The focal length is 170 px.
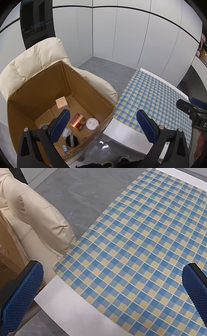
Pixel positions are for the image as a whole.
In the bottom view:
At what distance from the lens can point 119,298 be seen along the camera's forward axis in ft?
1.061

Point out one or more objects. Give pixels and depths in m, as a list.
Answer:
- checked cloth [180, 239]: 0.358 m
- table [89, 320]: 0.313 m

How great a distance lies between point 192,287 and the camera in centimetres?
9.5

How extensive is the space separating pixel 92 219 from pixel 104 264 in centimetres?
66.7

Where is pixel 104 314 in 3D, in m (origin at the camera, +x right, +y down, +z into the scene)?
(0.000, 0.122, 0.314)

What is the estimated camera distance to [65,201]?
108.2 centimetres

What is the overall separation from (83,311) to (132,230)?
210 millimetres

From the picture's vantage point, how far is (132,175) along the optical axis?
43.83 inches

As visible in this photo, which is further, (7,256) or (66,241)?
(66,241)

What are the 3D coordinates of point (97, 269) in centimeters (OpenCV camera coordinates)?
(-1.2, 3.6, 35.7)

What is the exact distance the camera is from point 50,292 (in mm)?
346

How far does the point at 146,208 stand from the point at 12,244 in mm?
321

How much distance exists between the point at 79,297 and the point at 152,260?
0.556ft

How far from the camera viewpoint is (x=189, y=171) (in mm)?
1067

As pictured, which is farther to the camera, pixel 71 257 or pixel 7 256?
pixel 71 257

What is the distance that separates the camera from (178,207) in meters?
0.398

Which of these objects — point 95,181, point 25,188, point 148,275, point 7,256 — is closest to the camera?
point 7,256

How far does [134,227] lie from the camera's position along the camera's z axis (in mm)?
390
